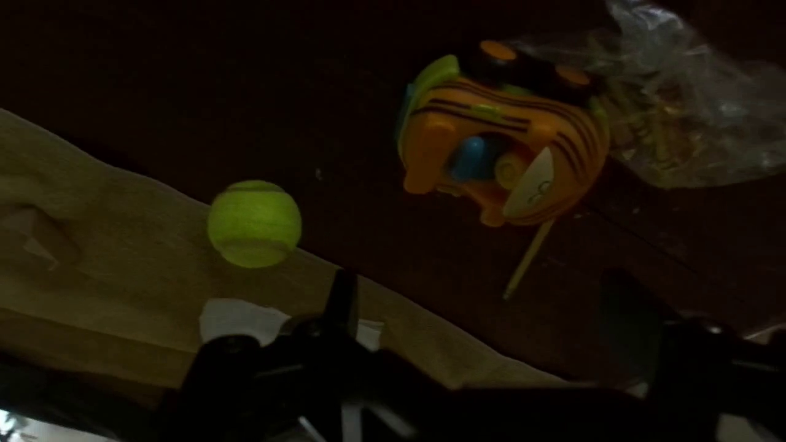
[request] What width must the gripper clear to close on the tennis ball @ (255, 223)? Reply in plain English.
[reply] About 2.4 inches.
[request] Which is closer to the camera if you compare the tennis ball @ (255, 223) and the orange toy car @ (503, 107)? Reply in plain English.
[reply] The orange toy car is nearer the lens.
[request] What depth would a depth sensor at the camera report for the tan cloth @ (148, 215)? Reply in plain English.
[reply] Around 14.1 inches.
